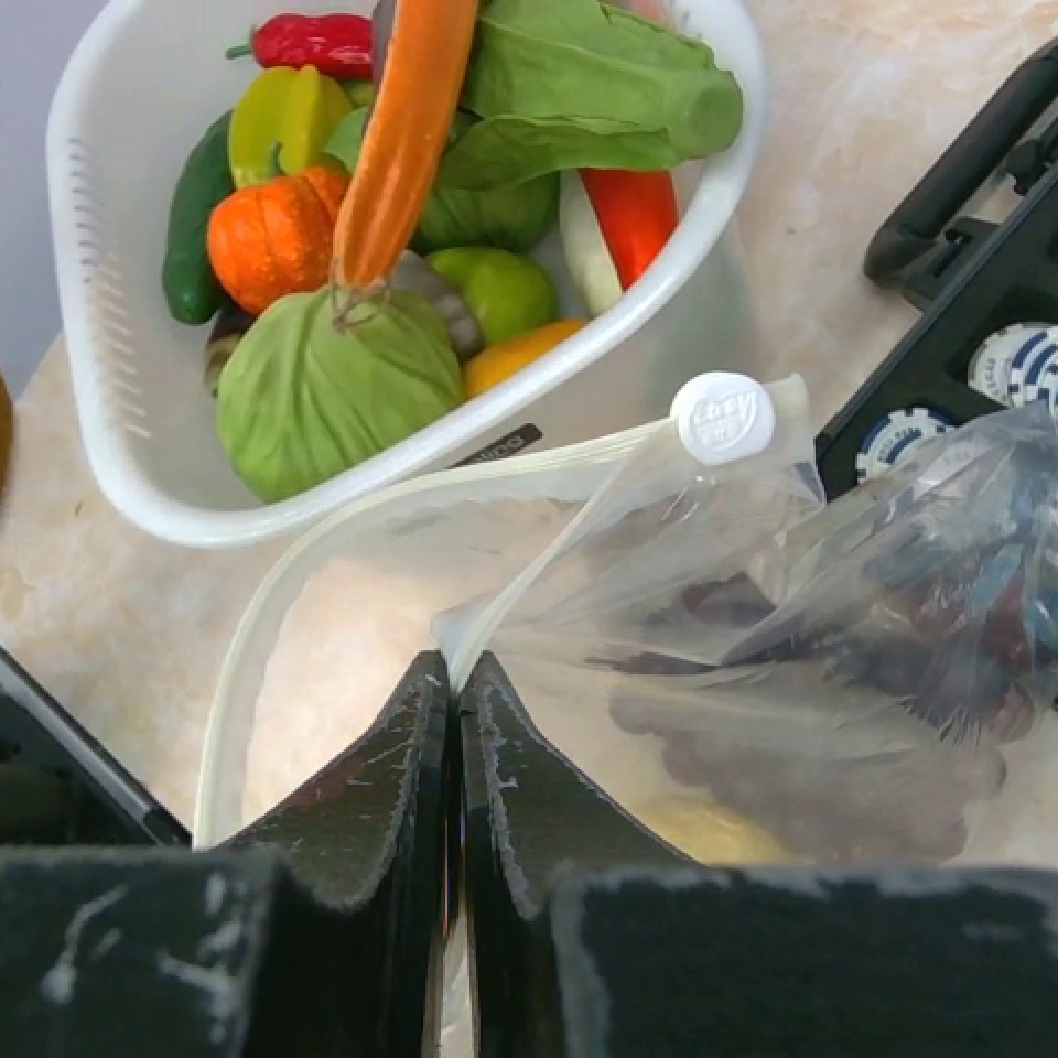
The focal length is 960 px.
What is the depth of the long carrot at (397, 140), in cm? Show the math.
Real size ≈ 2.7 cm
Edges: (365, 132), (442, 152)
Apparent size = √((442 − 365)² + (152 − 132)²) = 80 px
Depth = focal length × real size ÷ apparent size = 960 × 2.7 ÷ 80 = 32.4 cm
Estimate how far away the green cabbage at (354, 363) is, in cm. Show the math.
Real size ≈ 9.5 cm
Edges: (219, 432), (441, 320)
Apparent size = √((441 − 219)² + (432 − 320)²) = 249 px
Depth = focal length × real size ÷ apparent size = 960 × 9.5 ÷ 249 = 36.6 cm
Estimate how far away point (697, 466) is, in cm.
15.3
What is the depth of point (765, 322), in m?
0.430
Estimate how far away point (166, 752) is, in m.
0.512
